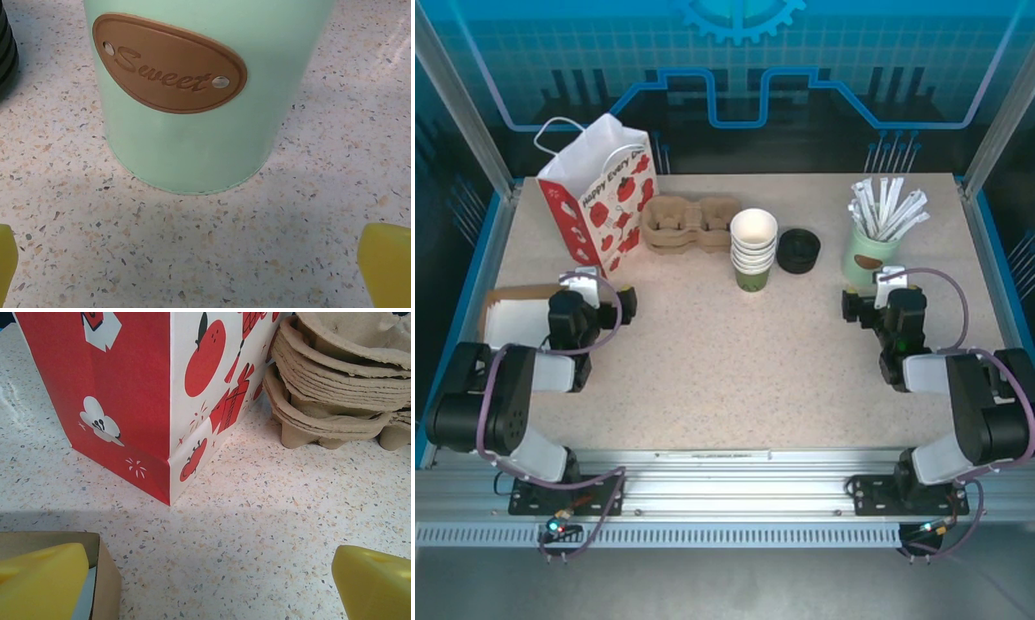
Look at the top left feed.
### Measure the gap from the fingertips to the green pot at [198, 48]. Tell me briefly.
From the fingertips, the distance to the green pot at [198, 48] comes to 5.7cm.

